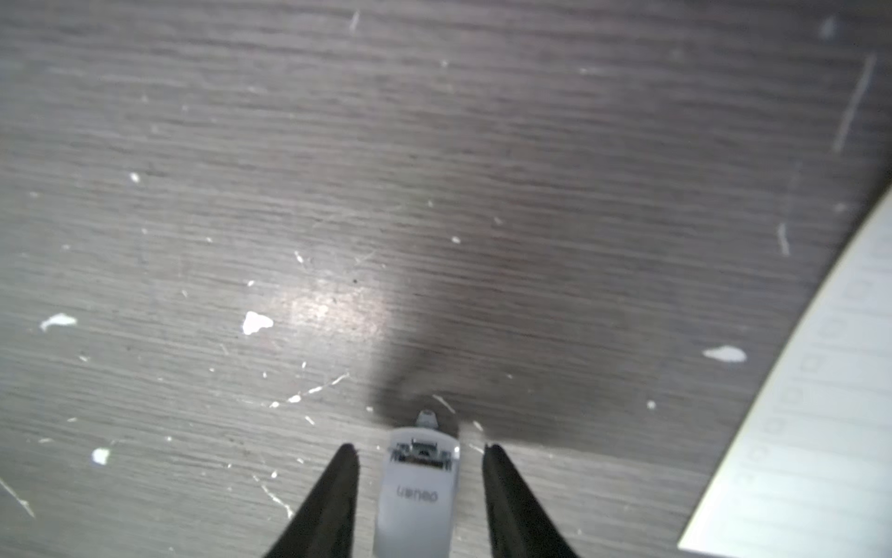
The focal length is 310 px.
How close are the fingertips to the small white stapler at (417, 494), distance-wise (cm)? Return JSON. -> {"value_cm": 1.2}
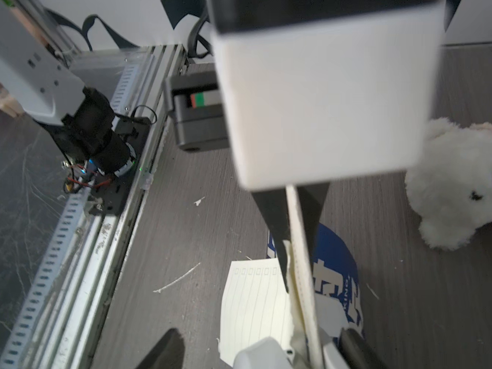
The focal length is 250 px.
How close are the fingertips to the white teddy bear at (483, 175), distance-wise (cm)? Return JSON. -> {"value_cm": 29.6}
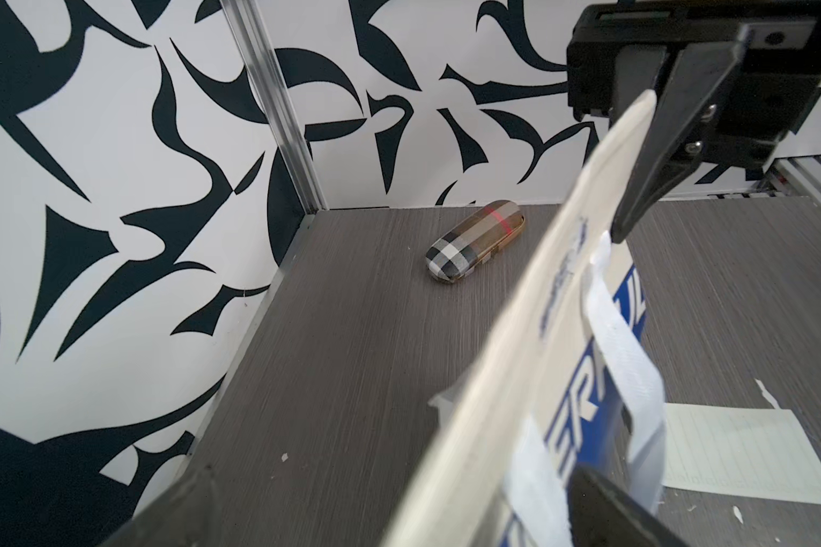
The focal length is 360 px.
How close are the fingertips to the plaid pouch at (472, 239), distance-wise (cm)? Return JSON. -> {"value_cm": 41.4}
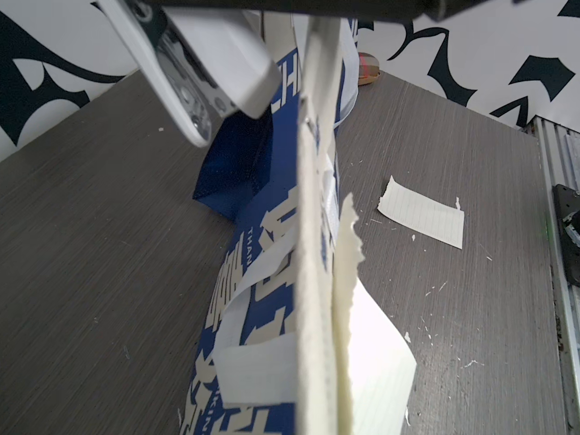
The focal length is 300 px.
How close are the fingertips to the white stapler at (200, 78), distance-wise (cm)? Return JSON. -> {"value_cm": 11.5}
